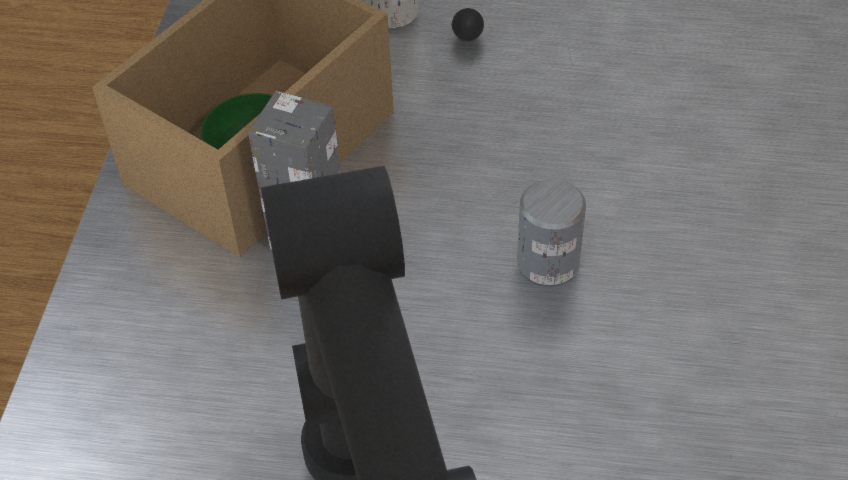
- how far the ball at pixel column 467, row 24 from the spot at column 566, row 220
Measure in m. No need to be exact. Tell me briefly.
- Around 0.4 m.
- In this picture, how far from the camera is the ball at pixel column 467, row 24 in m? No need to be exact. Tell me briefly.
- I'd estimate 1.7 m.
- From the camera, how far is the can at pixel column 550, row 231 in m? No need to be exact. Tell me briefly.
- Its depth is about 1.4 m.
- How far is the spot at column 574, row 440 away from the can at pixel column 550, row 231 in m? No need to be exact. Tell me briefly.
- Looks like 0.2 m.
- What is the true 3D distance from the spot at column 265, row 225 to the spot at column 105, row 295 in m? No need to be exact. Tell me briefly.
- approx 0.2 m
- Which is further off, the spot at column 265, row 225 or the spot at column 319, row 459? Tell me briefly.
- That would be the spot at column 265, row 225.
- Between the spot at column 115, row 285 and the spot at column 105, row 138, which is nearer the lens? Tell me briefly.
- The spot at column 115, row 285 is closer.
